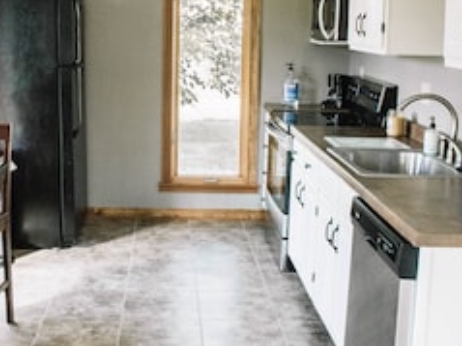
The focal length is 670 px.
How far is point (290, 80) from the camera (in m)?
4.967
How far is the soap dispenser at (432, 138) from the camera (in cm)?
325.2
